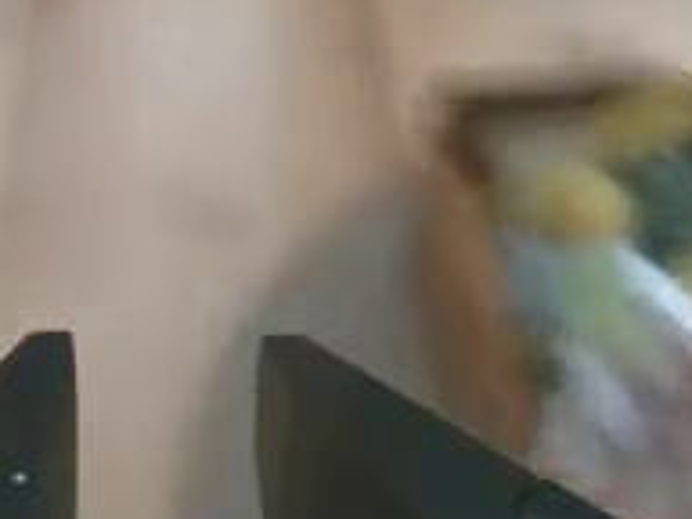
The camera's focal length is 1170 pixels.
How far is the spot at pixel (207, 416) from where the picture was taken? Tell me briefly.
It's about 329 millimeters away.

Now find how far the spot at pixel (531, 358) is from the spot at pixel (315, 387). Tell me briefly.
They're about 200 millimeters apart.

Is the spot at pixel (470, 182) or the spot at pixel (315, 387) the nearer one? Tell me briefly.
Looks like the spot at pixel (315, 387).

